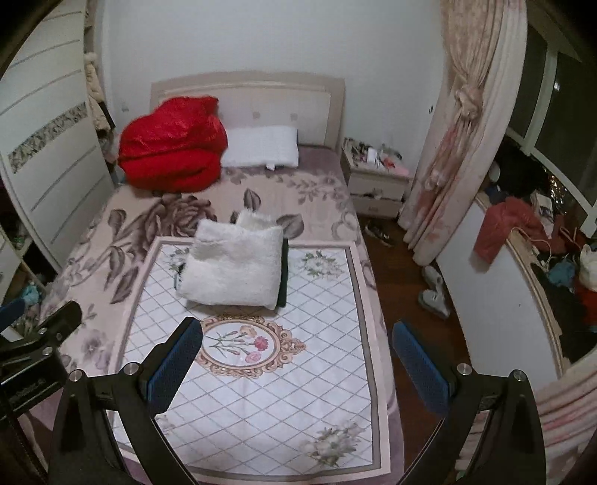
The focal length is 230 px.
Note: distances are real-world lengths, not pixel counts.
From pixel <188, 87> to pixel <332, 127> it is 1.2 m.
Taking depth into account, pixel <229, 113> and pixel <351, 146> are 1.0 m apart.
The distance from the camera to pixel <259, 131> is 1.6 m.
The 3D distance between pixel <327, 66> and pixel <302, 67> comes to 0.2 m.
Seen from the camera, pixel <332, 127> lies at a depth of 1.7 m.
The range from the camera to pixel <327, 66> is 1.3 m.
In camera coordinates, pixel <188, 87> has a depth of 1.3 m.
